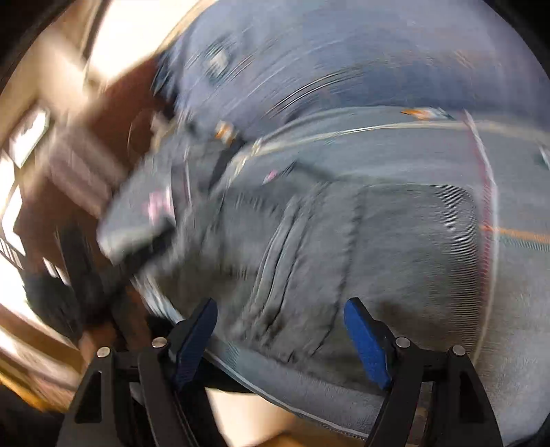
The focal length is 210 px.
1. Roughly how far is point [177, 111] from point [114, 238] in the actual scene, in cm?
around 51.5 cm
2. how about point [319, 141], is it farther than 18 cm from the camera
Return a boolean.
true
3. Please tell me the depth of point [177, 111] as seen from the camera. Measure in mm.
around 614 mm
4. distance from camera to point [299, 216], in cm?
around 24.0 cm
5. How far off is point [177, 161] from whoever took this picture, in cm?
around 48.0 cm
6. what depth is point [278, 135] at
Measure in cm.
around 45.2 cm
